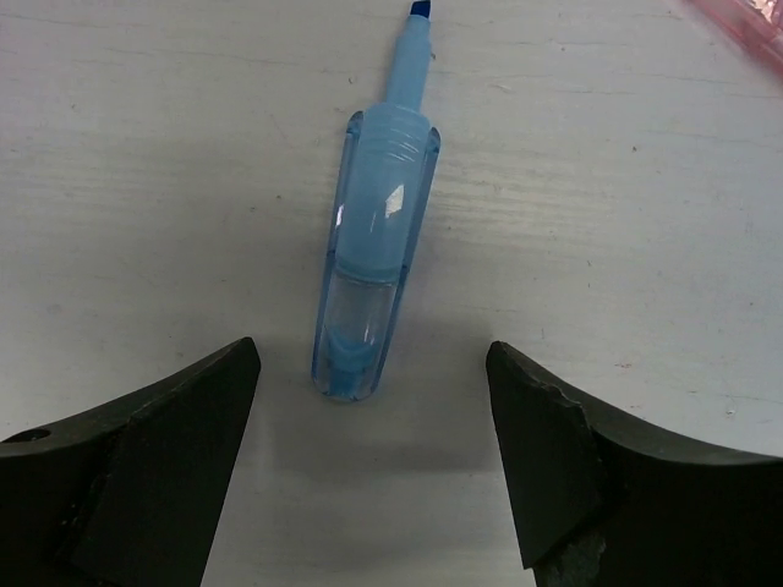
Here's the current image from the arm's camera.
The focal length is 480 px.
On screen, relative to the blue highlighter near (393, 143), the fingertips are lower.
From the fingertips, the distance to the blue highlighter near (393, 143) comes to 0.063 meters.
